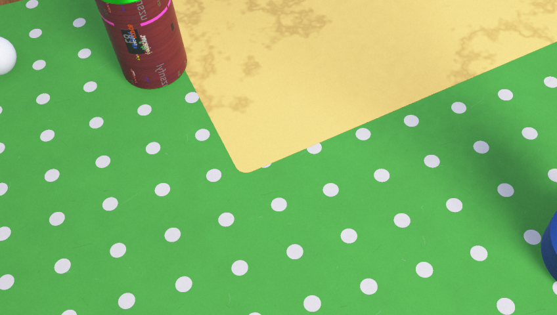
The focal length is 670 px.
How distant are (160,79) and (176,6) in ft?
0.39

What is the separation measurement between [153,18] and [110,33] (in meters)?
0.05

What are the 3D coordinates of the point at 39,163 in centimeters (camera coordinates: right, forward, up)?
(-22.3, 62.7, -0.6)

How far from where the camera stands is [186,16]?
722mm

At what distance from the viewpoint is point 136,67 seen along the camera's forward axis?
0.64 meters

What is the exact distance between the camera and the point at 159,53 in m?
0.63

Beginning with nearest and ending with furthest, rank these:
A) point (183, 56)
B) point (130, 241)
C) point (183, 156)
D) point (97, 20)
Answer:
point (130, 241)
point (183, 156)
point (183, 56)
point (97, 20)

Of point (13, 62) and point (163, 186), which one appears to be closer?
point (163, 186)

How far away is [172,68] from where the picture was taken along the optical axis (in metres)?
0.65

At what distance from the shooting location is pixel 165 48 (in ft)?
2.06

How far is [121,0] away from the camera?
0.57m

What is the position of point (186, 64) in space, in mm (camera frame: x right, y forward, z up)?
(-93, 675, 93)

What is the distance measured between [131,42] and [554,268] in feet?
1.33

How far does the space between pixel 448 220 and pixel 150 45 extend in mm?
307

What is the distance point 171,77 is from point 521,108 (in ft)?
1.10

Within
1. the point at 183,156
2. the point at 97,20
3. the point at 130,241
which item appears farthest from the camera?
the point at 97,20

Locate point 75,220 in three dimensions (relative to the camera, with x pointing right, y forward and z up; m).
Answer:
(-0.178, 0.590, -0.056)

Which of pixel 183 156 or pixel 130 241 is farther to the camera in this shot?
pixel 183 156

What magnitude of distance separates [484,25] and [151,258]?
15.98 inches

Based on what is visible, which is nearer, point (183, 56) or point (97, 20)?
point (183, 56)

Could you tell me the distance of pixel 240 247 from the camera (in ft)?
1.85

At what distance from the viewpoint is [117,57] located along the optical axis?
2.112 feet

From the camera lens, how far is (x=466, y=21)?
2.271 ft
